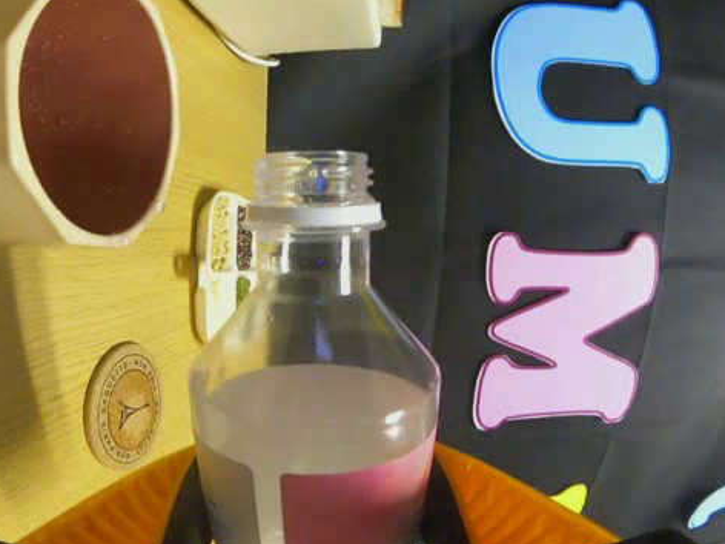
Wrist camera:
> Give the depth of the uncapped bottle seen at (315,406) relative to the camera. Report lengths in millimetres.
97mm
> Compare the depth of the cup seen at (5,114) and pixel (383,497); which is closer to the camera?
The cup seen at (5,114)
> From where this photo was taken, how far away is pixel (645,243)? Report lengths in millimetres.
697mm
> Answer this for the image: pixel (311,235) closer to the camera than pixel (420,162)?
Yes
> I'd like to know the distance between the cup seen at (5,114) and pixel (409,3). Report lengths in millimetres.
730mm
